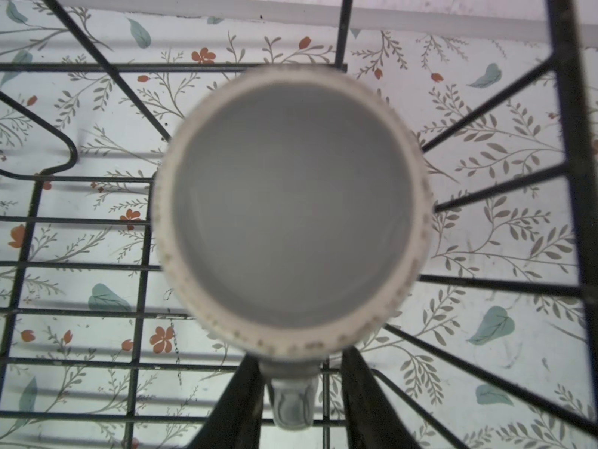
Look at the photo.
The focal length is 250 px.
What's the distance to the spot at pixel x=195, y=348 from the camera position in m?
Somewhere near 0.169 m.
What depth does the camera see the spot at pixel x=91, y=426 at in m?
The spot at pixel x=91, y=426 sits about 0.166 m away.
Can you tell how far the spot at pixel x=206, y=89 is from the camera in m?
0.193 m from the camera.
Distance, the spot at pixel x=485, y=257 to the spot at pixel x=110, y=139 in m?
Close to 0.283 m.
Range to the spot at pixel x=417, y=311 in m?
Around 0.166 m.
